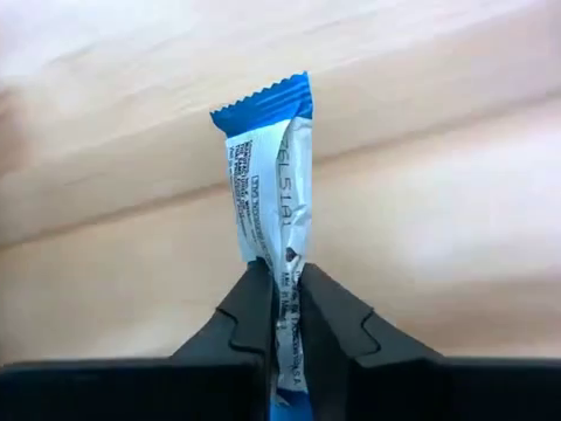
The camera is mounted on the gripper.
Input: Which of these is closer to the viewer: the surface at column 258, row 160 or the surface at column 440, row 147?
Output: surface at column 258, row 160
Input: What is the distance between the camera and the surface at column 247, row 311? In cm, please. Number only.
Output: 7.4
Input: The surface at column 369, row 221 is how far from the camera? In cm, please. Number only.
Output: 13.8
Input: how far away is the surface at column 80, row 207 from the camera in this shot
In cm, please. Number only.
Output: 15.2
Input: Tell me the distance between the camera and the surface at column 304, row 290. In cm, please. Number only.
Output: 8.6
